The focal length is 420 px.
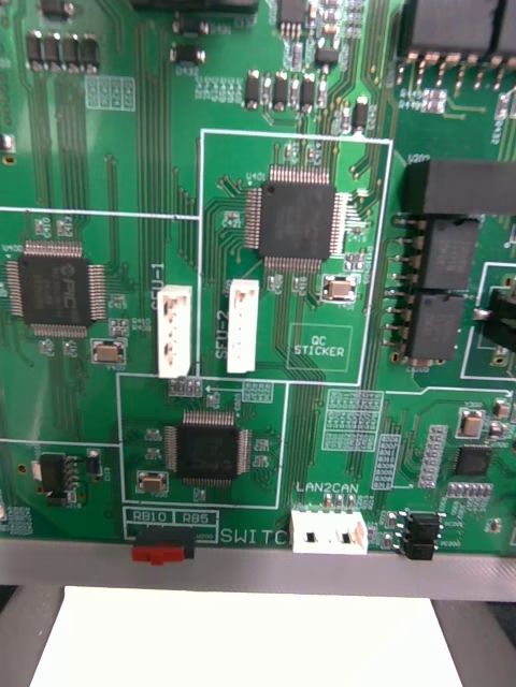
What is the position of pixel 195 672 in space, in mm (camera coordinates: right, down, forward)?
(-36, 206, 262)

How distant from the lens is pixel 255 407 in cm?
6.4

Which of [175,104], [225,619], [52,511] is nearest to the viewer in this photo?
[175,104]

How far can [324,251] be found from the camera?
5.6cm

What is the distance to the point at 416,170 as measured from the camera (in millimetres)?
51

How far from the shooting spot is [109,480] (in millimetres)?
69

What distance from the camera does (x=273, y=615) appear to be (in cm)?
25.3

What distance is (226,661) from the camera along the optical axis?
25.9 centimetres

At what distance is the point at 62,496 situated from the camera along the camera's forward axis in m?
0.07

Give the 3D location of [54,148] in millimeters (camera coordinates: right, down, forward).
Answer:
(-25, -24, 52)

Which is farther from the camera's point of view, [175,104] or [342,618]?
[342,618]

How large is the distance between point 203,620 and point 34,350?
255mm

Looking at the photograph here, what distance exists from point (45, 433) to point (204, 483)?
0.03 metres

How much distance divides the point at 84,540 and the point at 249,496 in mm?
30

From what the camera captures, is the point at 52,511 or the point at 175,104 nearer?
the point at 175,104

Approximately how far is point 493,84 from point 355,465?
55 millimetres

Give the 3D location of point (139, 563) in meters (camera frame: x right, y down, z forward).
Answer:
(-0.020, 0.039, 0.075)

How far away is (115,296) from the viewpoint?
0.06 metres

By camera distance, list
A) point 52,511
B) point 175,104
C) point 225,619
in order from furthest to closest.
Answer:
point 225,619, point 52,511, point 175,104

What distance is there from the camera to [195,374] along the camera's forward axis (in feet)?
0.20

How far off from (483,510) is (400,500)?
0.048 feet

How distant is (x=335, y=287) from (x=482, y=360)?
2.5 centimetres

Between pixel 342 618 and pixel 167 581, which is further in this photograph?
pixel 342 618
